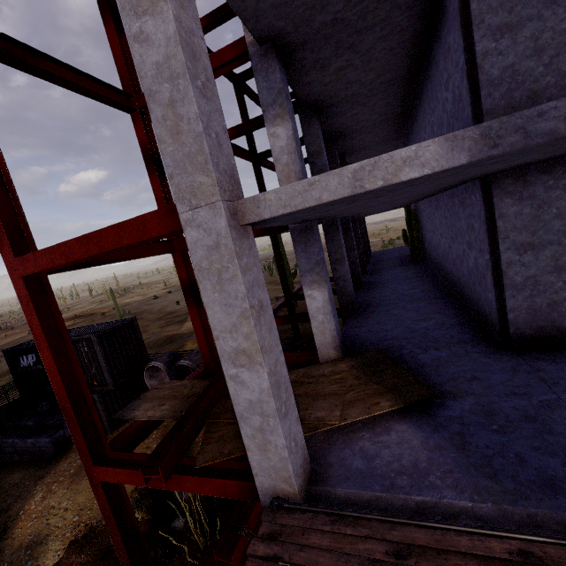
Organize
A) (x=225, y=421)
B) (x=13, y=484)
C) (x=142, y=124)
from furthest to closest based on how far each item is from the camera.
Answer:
(x=13, y=484) → (x=142, y=124) → (x=225, y=421)

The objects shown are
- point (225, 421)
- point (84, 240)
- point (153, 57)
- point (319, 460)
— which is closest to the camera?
point (153, 57)

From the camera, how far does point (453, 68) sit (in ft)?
20.4

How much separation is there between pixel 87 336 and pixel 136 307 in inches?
2937

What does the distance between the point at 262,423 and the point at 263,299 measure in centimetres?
159

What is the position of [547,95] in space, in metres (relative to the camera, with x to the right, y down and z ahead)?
(4.79, -3.38, 5.11)

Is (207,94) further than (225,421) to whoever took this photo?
No

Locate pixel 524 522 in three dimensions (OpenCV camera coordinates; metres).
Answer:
(2.66, 2.63, 3.12)

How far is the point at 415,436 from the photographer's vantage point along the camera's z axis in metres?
4.41

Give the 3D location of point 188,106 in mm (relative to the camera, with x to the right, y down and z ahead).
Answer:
(-1004, -1880, 3016)

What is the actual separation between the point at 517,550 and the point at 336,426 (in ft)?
9.07

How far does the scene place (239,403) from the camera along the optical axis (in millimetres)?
3686

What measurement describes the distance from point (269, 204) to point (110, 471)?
561cm

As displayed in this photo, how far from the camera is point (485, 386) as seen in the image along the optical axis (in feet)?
16.9

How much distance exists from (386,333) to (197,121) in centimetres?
749

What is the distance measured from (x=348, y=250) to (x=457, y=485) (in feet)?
39.0

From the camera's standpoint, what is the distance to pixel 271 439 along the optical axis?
364cm

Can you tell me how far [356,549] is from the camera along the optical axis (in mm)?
2861

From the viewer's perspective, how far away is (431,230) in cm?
1341

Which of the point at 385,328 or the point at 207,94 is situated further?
the point at 385,328

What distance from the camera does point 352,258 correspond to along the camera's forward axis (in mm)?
14586

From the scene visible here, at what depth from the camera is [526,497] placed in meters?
3.19

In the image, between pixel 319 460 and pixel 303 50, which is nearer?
pixel 319 460
